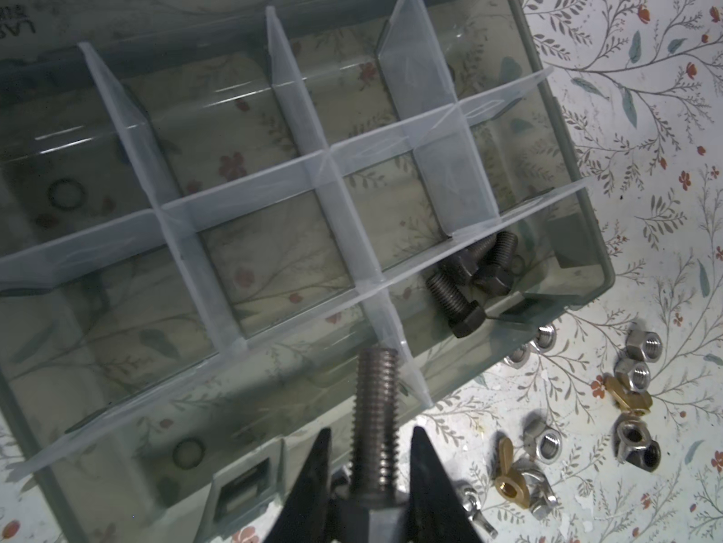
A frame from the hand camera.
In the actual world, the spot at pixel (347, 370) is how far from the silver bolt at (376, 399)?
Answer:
around 10.2 centimetres
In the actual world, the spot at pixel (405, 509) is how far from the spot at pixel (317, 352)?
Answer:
around 11.8 centimetres
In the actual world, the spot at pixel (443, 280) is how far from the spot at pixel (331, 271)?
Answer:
around 7.2 centimetres
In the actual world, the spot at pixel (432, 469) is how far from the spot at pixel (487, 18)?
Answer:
around 24.4 centimetres
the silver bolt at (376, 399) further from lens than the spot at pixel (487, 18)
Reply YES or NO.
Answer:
NO
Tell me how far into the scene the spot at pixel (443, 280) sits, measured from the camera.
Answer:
around 19.5 centimetres
